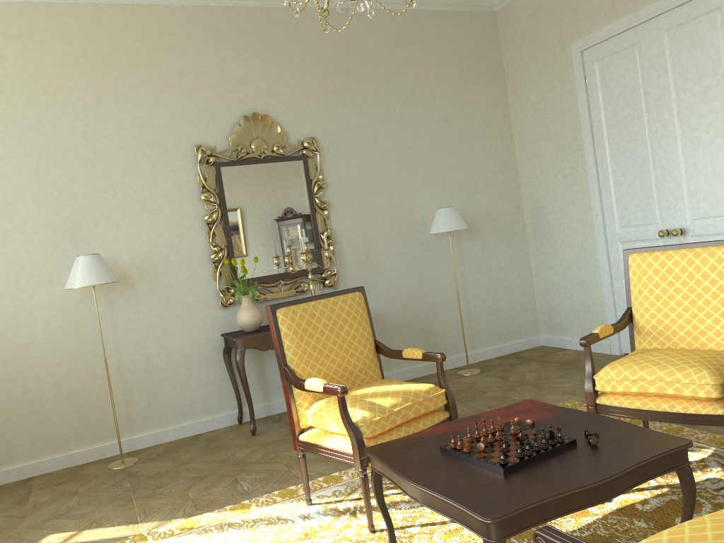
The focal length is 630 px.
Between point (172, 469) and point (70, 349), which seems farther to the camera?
point (70, 349)

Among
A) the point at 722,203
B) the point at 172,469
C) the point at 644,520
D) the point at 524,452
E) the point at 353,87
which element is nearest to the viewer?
the point at 524,452

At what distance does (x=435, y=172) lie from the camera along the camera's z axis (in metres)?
6.11

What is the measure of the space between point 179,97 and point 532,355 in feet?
13.2

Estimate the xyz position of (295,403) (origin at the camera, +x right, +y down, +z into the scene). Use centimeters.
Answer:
(-35, 69, 330)

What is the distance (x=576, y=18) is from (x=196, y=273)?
13.0 ft

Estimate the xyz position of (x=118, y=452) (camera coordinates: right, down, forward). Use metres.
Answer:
(-1.89, 1.40, 4.86)

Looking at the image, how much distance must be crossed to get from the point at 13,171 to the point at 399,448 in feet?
12.2

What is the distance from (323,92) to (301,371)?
3.17 metres

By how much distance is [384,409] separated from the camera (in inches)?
118

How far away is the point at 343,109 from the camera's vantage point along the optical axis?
5719 mm

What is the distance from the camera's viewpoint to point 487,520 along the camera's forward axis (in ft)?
5.99

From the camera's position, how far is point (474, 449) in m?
2.36

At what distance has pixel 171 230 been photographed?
5073 mm

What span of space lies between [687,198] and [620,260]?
0.85 metres

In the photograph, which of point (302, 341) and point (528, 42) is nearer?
point (302, 341)

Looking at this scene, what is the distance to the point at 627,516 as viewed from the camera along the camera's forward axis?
2706 millimetres

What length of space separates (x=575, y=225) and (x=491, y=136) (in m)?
1.27

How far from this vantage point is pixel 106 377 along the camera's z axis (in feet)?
15.9

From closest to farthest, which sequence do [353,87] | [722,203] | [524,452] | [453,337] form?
1. [524,452]
2. [722,203]
3. [353,87]
4. [453,337]

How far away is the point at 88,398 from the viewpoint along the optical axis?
480cm

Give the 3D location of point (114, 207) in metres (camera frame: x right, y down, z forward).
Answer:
(-1.93, -0.50, 4.90)

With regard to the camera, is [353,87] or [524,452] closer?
[524,452]
